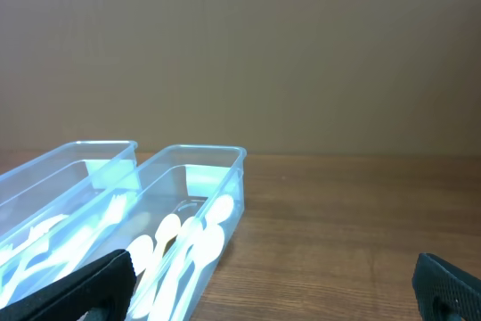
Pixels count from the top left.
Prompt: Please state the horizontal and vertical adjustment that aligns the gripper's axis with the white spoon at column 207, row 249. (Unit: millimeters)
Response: Aligning the claw with the white spoon at column 207, row 249 in gripper coordinates takes 74 millimeters left and 153 millimeters down.

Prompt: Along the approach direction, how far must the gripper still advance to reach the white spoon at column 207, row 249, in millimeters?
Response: The approach depth from the fingertips to the white spoon at column 207, row 249 is about 179 millimeters.

